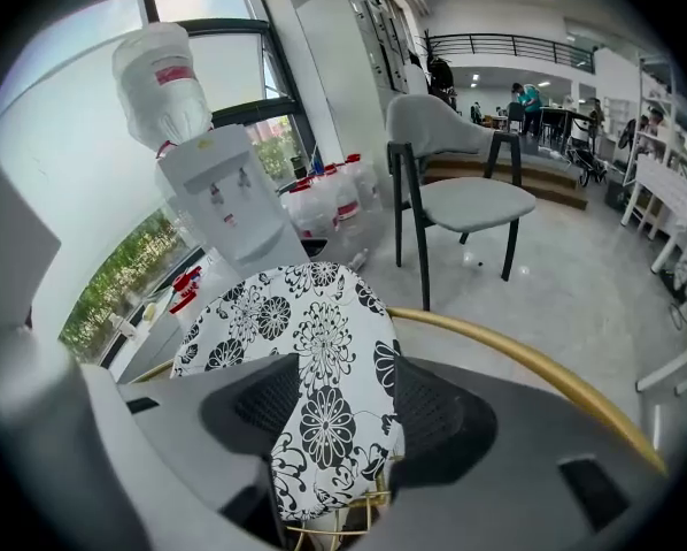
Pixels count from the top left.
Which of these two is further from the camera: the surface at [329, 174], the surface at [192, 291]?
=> The surface at [329, 174].
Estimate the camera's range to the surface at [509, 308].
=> 56.4 cm.
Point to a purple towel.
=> The camera can't see the purple towel from here.
